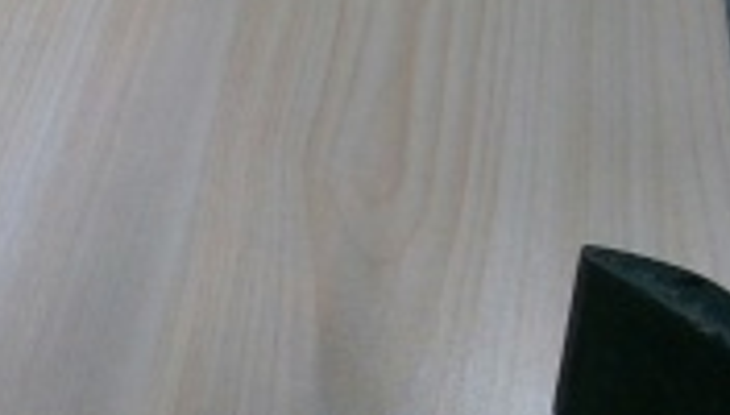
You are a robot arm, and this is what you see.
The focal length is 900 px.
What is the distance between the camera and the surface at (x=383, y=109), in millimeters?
194mm

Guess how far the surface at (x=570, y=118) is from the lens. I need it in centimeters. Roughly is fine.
20cm

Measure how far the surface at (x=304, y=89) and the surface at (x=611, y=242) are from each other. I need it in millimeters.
67mm

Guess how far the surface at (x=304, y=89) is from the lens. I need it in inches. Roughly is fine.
8in

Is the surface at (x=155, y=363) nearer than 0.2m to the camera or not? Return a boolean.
true

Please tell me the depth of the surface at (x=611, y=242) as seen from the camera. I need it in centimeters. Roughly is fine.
18cm

